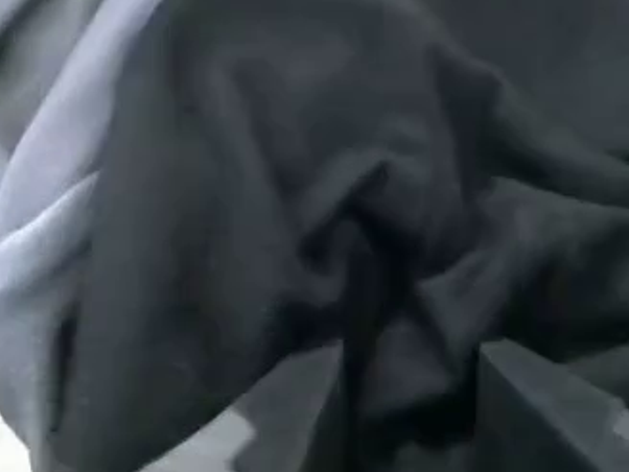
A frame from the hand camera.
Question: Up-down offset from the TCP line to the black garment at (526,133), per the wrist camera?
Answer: A correction of 0.036 metres up.

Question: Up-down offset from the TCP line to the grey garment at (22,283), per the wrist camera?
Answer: A correction of 0.013 metres up.

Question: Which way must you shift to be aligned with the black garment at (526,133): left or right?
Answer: The answer is right.

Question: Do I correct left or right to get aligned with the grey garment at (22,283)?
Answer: The grey garment at (22,283)? left.

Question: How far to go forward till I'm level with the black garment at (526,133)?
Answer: Roughly 0.027 metres.

